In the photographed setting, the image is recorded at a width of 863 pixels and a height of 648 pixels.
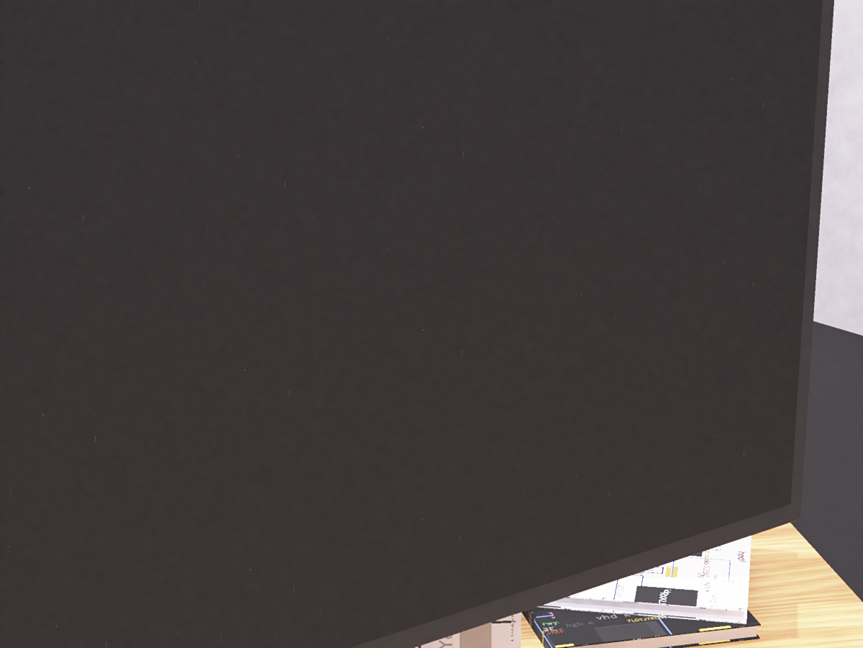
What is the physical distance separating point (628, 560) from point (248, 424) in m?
0.254

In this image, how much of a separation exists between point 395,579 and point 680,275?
0.209 metres

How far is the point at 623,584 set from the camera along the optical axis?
1279 mm

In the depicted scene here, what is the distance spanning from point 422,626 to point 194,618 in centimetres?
12.8

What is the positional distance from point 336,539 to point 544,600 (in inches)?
5.47

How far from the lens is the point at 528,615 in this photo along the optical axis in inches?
49.96

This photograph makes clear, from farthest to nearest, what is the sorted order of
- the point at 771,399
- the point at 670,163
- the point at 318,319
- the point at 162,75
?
1. the point at 771,399
2. the point at 670,163
3. the point at 318,319
4. the point at 162,75

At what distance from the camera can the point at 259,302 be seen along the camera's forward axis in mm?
838

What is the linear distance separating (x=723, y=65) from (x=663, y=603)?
419 mm

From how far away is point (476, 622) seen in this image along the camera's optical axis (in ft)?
3.152

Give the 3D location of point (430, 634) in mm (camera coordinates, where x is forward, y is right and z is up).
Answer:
(945, -1, -148)

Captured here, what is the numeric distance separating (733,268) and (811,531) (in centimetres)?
266.8

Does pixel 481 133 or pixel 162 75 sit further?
pixel 481 133

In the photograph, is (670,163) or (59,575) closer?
(59,575)

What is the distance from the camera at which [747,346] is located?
3.359 ft

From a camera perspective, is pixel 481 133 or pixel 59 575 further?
pixel 481 133

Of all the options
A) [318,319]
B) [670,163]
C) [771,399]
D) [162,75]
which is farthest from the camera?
[771,399]

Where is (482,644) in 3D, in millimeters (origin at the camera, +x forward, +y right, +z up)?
(1144, 30, -185)

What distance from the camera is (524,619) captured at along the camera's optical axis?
1275mm

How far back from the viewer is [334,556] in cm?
89.7

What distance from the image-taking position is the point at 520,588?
3.188ft

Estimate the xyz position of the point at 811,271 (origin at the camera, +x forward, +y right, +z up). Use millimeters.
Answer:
(1039, 199, 27)

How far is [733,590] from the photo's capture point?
127.2 centimetres
